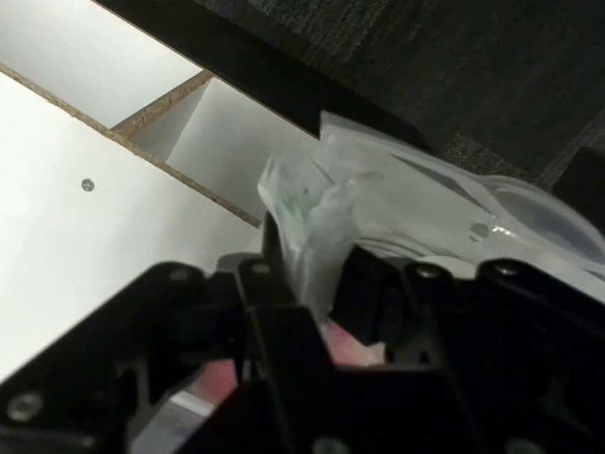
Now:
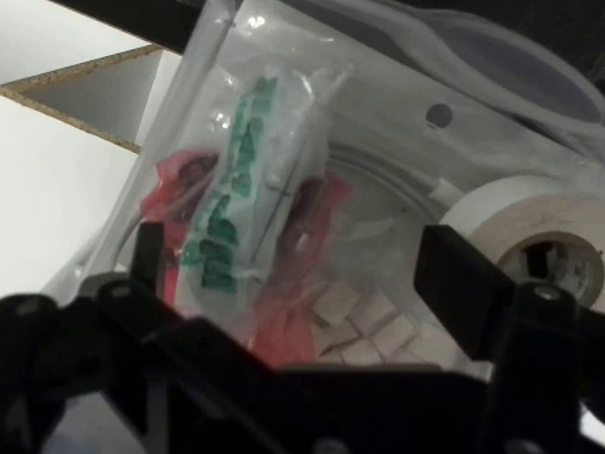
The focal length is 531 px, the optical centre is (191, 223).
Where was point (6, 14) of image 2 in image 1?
[64, 17]
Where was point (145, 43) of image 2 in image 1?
[197, 68]
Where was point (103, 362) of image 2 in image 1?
on the gripper
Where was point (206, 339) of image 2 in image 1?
on the gripper
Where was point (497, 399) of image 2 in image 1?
on the gripper
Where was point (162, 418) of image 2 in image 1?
on the gripper
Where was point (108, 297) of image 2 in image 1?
on the gripper
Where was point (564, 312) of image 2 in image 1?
on the gripper
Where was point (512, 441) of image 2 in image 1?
on the gripper
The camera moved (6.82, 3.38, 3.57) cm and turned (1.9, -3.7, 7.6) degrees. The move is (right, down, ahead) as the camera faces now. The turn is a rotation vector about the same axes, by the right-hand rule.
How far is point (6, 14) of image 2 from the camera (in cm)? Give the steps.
Match in image 1: (64, 17)
Lens distortion: small
Without the rotation = (64, 17) rotated by (-1.9, 3.7, -7.6) degrees = (77, 56)
Disparity in x = 77 - 6 = 71 px
Pixels from centre = 77 - 191 = -114 px
Depth = (focal length * move right - pixels from centre * move ahead) / disparity = (531 * 6.82 - (-114) * 3.57) / 71 = (3621.42 - (-406.98)) / 71 = 4028.4 / 71 = 56.7 cm
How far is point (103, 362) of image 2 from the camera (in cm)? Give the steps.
Match in image 1: it moves with the camera, so can't triangulate
Depth ≈ 11.5 cm
